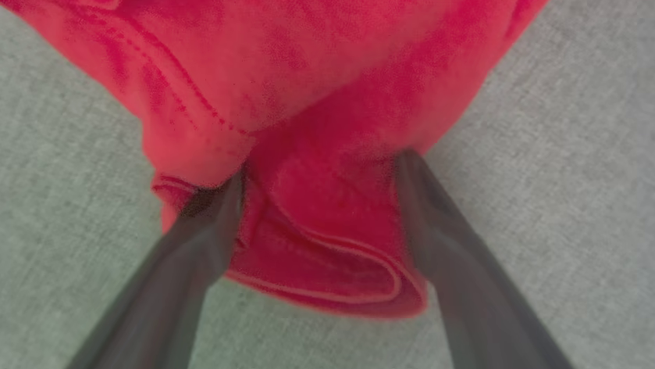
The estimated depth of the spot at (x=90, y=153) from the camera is 9 centimeters.
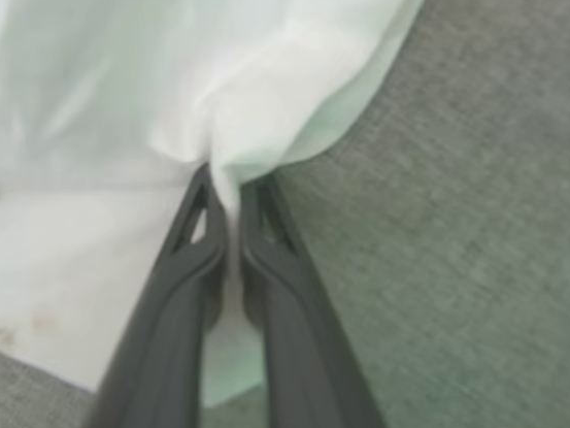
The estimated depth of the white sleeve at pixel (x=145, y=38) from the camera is 9 centimeters.
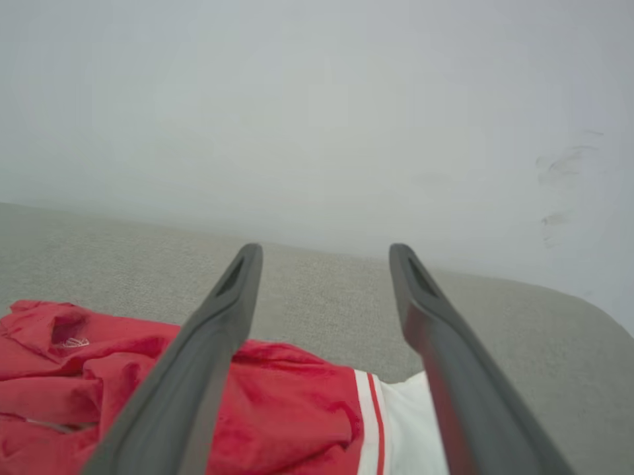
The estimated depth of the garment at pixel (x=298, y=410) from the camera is 21 centimeters.
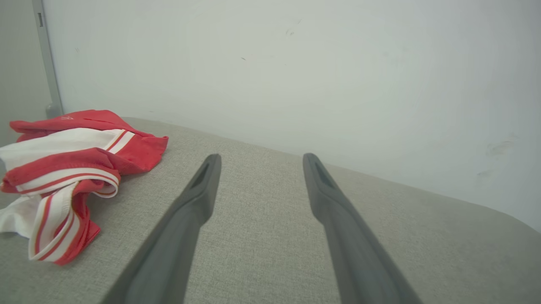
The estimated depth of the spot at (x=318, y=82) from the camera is 59 centimeters.
